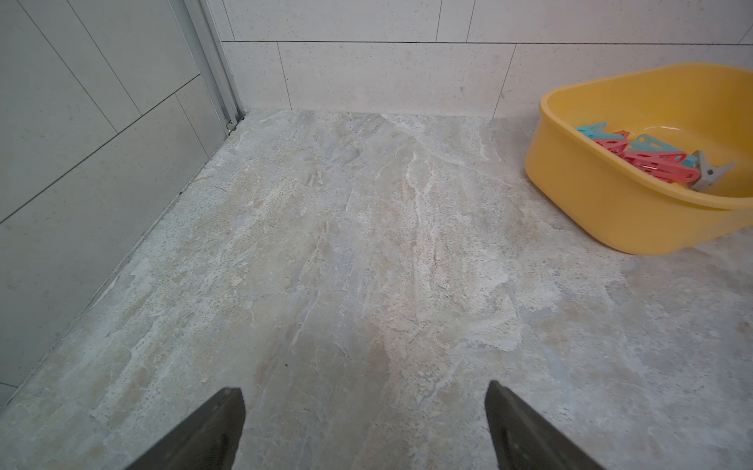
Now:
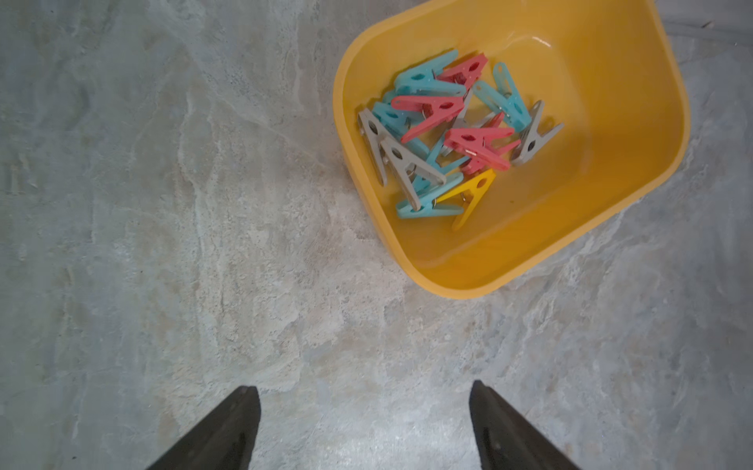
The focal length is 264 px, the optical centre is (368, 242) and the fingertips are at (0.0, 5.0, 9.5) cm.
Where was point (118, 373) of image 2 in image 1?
[342, 296]
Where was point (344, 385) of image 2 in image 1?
[582, 362]
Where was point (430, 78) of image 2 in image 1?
[597, 130]
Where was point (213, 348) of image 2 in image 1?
[427, 292]
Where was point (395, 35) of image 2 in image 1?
[566, 96]
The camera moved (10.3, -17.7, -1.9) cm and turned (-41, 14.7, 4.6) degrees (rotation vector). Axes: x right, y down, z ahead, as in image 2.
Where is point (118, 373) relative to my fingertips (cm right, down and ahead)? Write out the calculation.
Same point in image 1: (342, 296)
Lens distortion: small
Corrected for the turn = (342, 296) rotated by (41, -14.7, -4.6) degrees = (255, 95)
Disparity in y = 95 − 373 = -278 px
Pixels from centre = 95 − 242 = -147 px
Depth = (focal length × move down − pixels from centre × move ahead) ÷ disparity = (264 × (-17.7) − (-147) × (-1.9)) ÷ (-278) = (-4672.8 − 279.3) ÷ (-278) = -4952.1 ÷ (-278) = 17.8 cm
Right of the camera ≈ -16.9 cm
Down from the camera ≈ 8.3 cm
From the fingertips = (right, down, depth) − fingertips = (-16.9, 8.3, 17.8) − (0.0, 5.0, 9.5) = (-16.9, 3.3, 8.3) cm
If I closed now, would that point be between the fingertips? no
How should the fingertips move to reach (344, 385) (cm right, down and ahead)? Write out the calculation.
Same point in image 1: (582, 362)
Lens distortion: small
Corrected for the turn = (582, 362) rotated by (41, -14.7, -4.6) degrees = (483, 148)
Disparity in y = 148 − 385 = -237 px
Pixels from centre = 148 − 242 = -94 px
Depth = (focal length × move down − pixels from centre × move ahead) ÷ disparity = (264 × (-17.7) − (-94) × (-1.9)) ÷ (-237) = (-4672.8 − 178.6) ÷ (-237) = -4851.4 ÷ (-237) = 20.5 cm
Right of the camera ≈ -1.8 cm
Down from the camera ≈ 10.4 cm
From the fingertips = (right, down, depth) − fingertips = (-1.8, 10.4, 20.5) − (0.0, 5.0, 9.5) = (-1.8, 5.4, 11.0) cm
If I closed now, would that point be between the fingertips? no
